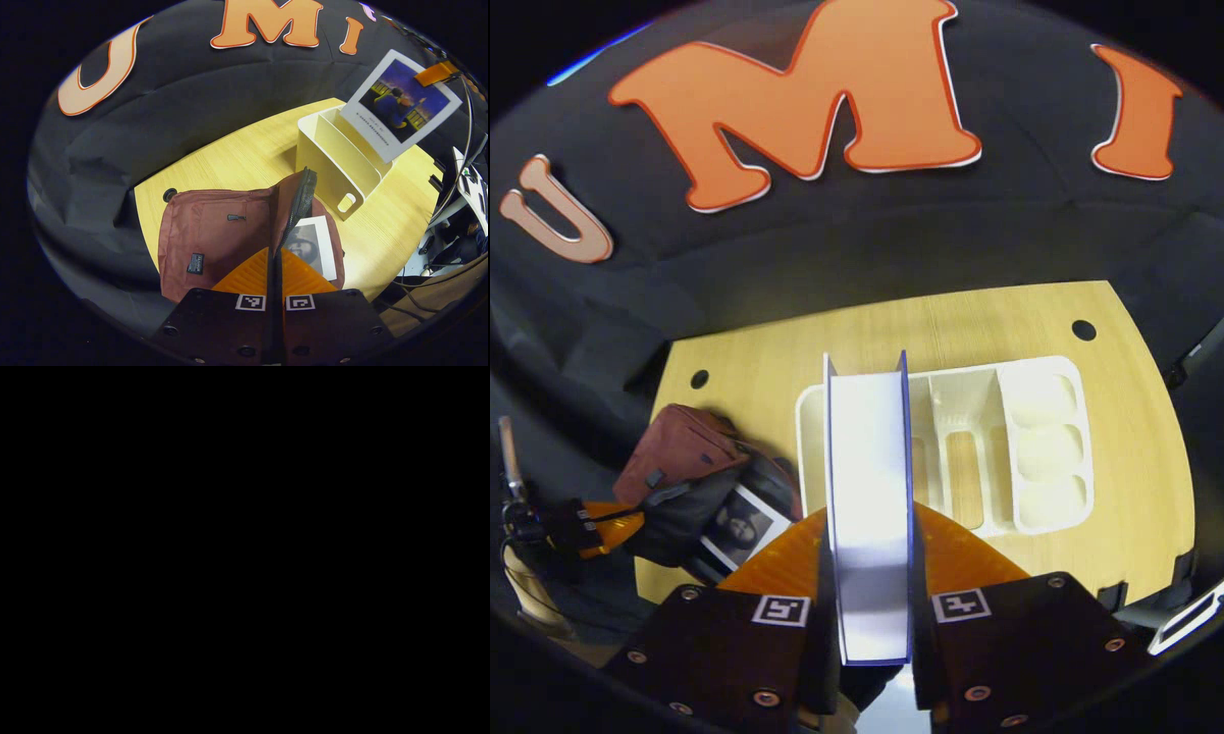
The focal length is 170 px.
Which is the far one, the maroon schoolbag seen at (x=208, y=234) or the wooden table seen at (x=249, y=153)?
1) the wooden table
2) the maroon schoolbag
1
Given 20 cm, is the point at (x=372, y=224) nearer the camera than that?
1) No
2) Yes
1
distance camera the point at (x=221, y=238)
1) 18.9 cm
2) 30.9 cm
2
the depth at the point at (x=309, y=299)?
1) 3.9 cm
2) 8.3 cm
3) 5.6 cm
3
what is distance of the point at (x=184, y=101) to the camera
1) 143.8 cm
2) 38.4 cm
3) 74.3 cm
2
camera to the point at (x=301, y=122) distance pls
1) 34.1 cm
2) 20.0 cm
1
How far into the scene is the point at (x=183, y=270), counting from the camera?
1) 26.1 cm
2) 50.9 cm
1
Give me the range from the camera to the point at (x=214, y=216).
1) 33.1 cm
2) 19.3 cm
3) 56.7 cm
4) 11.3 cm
1
